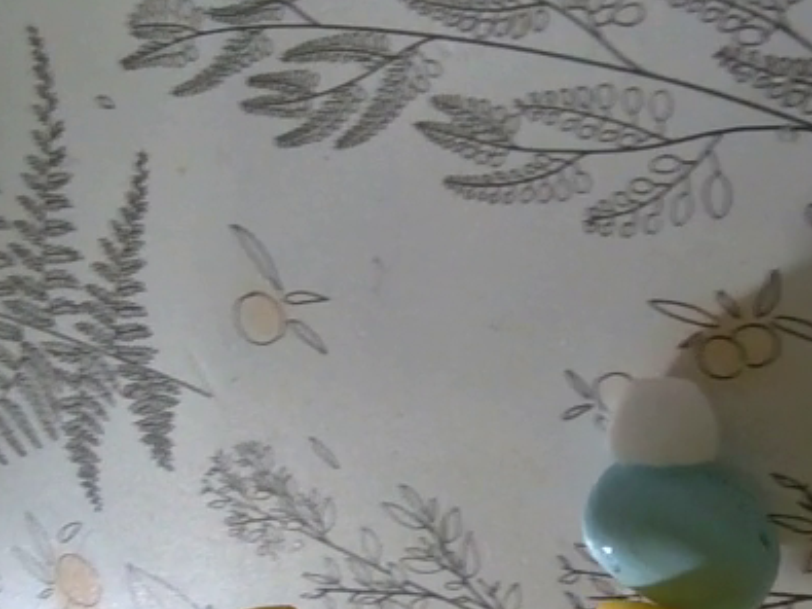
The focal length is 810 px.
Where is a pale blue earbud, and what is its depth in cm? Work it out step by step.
Location: (677, 525)
Endpoints: (605, 471), (770, 523)
Apparent size = √((770 − 605)² + (523 − 471)²) = 173 px
Real size ≈ 1.9 cm
Depth = focal length × real size / apparent size = 810 × 1.9 / 173 = 8.9 cm
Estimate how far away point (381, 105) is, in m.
0.102
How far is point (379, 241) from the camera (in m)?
0.106
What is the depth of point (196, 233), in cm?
11.8
